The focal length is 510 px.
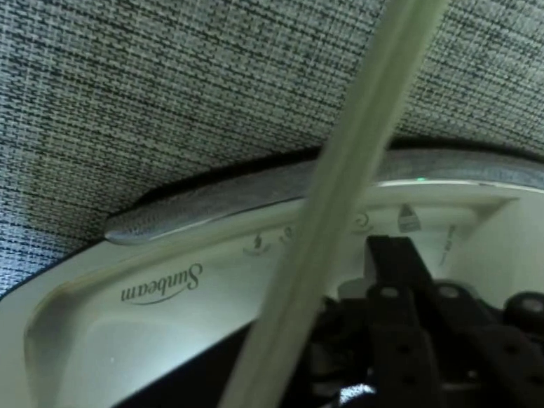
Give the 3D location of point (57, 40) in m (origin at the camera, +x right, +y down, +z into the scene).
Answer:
(-0.072, -0.055, 0.177)

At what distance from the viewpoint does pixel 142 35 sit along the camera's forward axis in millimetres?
178

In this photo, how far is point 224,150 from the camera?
8.06 inches

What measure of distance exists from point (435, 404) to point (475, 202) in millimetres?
123

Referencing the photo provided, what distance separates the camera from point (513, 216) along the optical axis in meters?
0.187

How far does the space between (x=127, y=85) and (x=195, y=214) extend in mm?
52

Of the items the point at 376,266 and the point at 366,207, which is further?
the point at 366,207

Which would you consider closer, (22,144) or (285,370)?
(285,370)

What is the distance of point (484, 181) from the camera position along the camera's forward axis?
0.188 m

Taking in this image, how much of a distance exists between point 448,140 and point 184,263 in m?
0.118

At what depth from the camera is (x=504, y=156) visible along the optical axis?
0.677ft

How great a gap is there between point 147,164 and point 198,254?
0.046 meters

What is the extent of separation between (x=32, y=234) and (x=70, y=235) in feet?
0.047

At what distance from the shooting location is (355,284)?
177mm

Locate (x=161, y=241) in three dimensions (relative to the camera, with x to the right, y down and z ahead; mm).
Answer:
(-39, 13, 183)

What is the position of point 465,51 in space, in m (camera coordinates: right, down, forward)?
(0.073, -0.058, 0.192)

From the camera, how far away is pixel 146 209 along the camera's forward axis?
0.642 ft

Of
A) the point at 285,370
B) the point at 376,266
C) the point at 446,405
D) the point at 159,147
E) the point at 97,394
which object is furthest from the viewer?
the point at 159,147

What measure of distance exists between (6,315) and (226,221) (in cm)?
8.4

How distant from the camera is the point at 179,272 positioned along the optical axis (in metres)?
0.183

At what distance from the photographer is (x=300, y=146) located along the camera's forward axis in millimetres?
207

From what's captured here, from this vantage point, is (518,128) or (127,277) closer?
(127,277)

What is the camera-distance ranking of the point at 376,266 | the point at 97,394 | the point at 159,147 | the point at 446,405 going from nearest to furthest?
the point at 446,405, the point at 376,266, the point at 97,394, the point at 159,147
